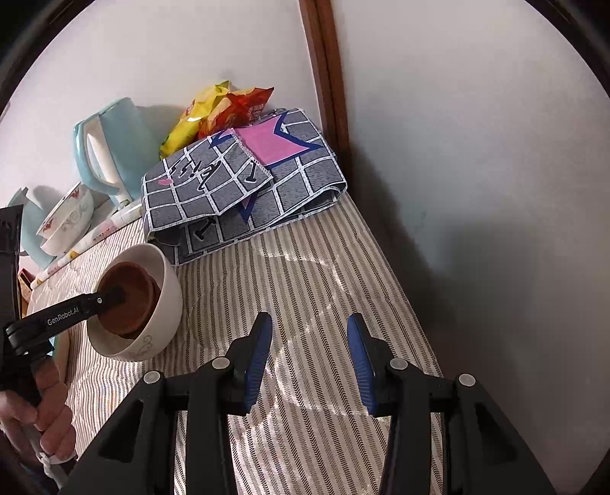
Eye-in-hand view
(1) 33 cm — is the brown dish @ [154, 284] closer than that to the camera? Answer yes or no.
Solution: Yes
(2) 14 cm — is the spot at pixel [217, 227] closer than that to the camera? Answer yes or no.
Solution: No
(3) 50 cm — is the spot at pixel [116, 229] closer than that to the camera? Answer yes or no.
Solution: Yes
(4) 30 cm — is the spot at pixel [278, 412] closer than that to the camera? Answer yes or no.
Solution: Yes
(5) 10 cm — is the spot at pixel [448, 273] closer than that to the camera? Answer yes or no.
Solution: No
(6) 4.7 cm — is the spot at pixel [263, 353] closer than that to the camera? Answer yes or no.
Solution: No
